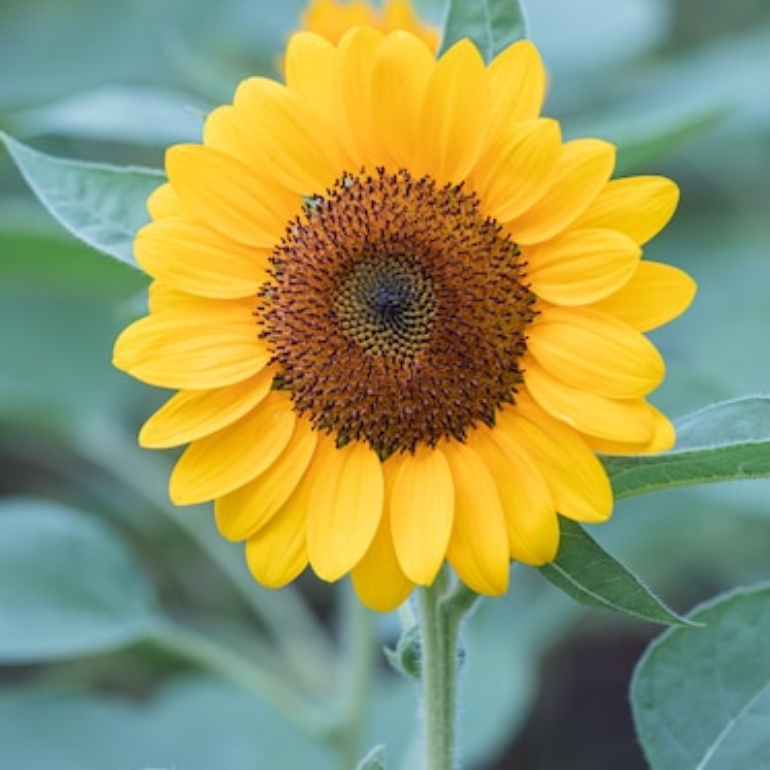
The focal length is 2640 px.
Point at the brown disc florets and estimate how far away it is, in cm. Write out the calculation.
Pixel: (397, 312)
Endpoints: (354, 178), (436, 442)
Size in the image = sqrt((436 - 354)^2 + (442 - 178)^2) = 276 px
True size ≈ 6.3 cm
Depth = focal length * true size / size in the image = 2640 * 6.3 / 276 = 60.3 cm
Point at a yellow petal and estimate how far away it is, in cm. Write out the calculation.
Pixel: (193, 347)
Endpoints: (114, 354), (261, 343)
Size in the image = sqrt((261 - 114)^2 + (354 - 343)^2) = 147 px
True size ≈ 3.3 cm
Depth = focal length * true size / size in the image = 2640 * 3.3 / 147 = 59.3 cm
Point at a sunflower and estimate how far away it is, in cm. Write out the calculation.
Pixel: (399, 314)
Endpoints: (387, 34), (403, 599)
Size in the image = sqrt((403 - 387)^2 + (599 - 34)^2) = 565 px
True size ≈ 12.6 cm
Depth = focal length * true size / size in the image = 2640 * 12.6 / 565 = 58.9 cm
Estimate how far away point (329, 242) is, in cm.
60.7
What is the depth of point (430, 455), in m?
0.587
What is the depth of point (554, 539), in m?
0.560
